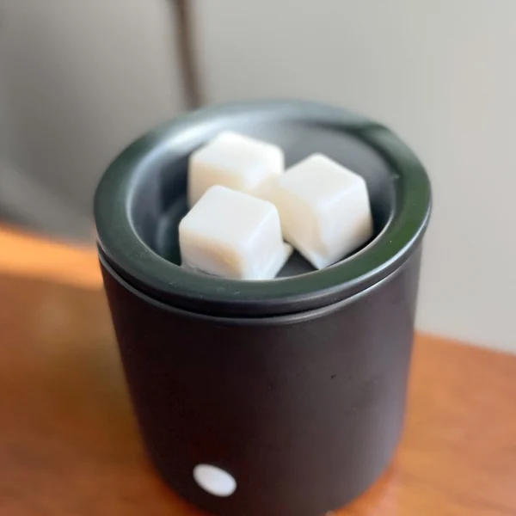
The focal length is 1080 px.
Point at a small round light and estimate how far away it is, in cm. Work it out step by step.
Location: (214, 480)
Opposite edges: (193, 469), (234, 490)
Size in the image = sqrt((234 - 193)^2 + (490 - 469)^2) = 46 px
True size ≈ 1.4 cm
Depth = focal length * true size / size in the image = 1080 * 1.4 / 46 = 32.9 cm
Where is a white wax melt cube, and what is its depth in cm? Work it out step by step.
Location: (323, 210)
Opposite edges: (304, 160), (342, 257)
Size in the image = sqrt((342 - 304)^2 + (257 - 160)^2) = 104 px
True size ≈ 3.2 cm
Depth = focal length * true size / size in the image = 1080 * 3.2 / 104 = 33.2 cm
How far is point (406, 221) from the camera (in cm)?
30.6
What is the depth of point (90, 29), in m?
0.462
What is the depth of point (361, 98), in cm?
42.0
